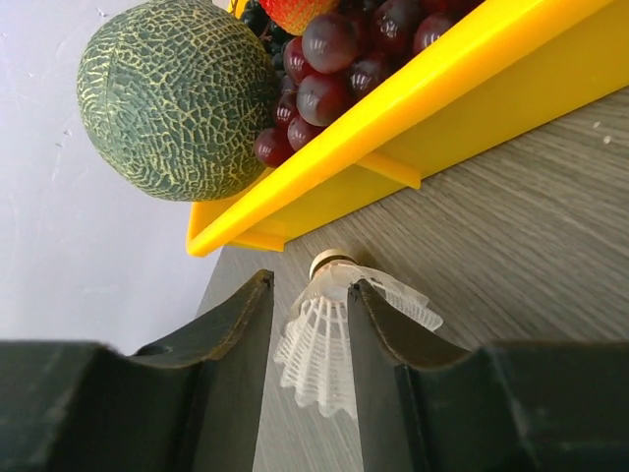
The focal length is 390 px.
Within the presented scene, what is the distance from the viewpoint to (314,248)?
0.787ft

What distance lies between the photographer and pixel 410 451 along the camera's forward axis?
64 mm

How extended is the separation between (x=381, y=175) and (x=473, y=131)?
0.042m

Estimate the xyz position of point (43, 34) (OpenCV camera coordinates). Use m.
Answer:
(-0.238, -0.175, 0.333)

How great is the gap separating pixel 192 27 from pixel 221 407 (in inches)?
7.30

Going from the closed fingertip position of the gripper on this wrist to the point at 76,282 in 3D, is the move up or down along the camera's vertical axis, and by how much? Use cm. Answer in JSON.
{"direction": "down", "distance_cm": 3.9}

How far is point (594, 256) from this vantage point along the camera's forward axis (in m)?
0.108

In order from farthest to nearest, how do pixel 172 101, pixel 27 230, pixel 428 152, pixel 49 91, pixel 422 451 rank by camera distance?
pixel 27 230, pixel 49 91, pixel 172 101, pixel 428 152, pixel 422 451

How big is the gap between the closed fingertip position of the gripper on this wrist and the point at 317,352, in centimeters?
4.5

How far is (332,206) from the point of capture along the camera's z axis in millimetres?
197

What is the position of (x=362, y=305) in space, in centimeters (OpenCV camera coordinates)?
(1.3, 2.0, 10.9)

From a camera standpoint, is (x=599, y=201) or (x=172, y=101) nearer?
(x=599, y=201)

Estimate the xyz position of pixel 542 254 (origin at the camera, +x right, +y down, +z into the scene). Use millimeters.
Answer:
(71, 6, 121)

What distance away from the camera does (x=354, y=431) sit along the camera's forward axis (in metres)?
0.176

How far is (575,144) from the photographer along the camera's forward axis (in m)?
0.118

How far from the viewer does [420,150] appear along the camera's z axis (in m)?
0.140

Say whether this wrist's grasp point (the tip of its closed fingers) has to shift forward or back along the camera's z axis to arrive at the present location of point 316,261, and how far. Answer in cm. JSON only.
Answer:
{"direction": "forward", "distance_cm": 5.1}

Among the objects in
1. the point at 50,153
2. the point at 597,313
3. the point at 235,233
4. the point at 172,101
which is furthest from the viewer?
the point at 50,153

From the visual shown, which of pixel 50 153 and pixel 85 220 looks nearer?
pixel 50 153

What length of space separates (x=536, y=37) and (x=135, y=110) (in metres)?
0.174

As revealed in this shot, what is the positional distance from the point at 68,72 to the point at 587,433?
441 mm

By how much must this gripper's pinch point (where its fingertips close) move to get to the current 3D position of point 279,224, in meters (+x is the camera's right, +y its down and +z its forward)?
(-0.018, -0.024, 0.072)

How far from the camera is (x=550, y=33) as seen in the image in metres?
0.077

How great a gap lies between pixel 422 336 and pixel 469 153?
8.8 cm

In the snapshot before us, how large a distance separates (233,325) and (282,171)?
7.8 cm

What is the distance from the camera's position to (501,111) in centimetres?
11.7

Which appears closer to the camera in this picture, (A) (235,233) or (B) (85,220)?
(A) (235,233)
